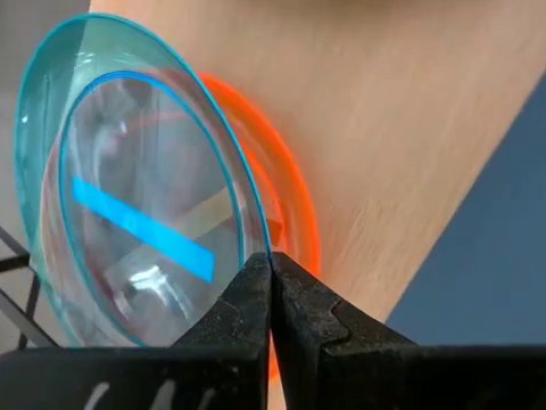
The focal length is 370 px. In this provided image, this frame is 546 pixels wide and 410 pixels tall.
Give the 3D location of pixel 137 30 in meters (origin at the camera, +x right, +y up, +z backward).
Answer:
(-0.058, 0.074, -0.151)

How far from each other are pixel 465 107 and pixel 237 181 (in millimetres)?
87

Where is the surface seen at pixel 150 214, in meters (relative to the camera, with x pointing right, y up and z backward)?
(-0.056, -0.004, -0.165)

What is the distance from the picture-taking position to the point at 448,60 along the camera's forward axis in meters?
0.13

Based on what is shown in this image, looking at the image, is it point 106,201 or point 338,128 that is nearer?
point 338,128

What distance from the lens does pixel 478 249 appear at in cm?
26.2

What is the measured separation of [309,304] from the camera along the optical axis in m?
0.07

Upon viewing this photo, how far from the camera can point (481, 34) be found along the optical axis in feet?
0.41

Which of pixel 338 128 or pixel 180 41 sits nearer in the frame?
pixel 338 128

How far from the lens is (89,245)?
17.7 centimetres

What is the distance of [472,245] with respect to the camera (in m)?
0.26

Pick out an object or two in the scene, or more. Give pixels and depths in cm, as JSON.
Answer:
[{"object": "cyan plate", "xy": [130, 228], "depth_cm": 16.9}]

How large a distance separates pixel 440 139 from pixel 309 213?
5.4cm

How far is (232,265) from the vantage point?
0.512ft

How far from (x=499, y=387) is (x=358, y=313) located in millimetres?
33

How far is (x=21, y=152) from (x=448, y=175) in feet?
0.65

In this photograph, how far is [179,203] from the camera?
0.531ft
